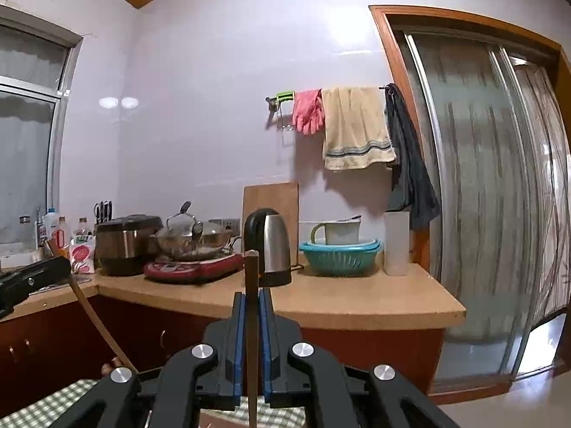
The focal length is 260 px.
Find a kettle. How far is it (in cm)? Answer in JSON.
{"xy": [266, 236], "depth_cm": 75.5}
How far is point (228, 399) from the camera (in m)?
0.06
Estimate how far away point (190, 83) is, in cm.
129.5
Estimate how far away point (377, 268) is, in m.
0.89
